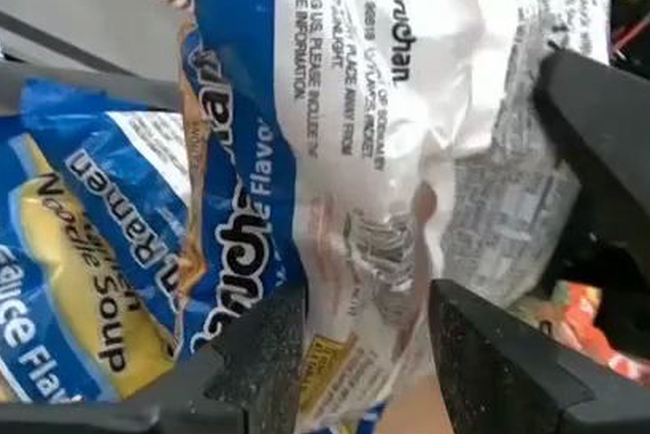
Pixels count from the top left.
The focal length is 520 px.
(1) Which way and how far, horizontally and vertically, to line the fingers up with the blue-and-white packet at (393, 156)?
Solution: Right: 0.1 inches, then up: 1.3 inches
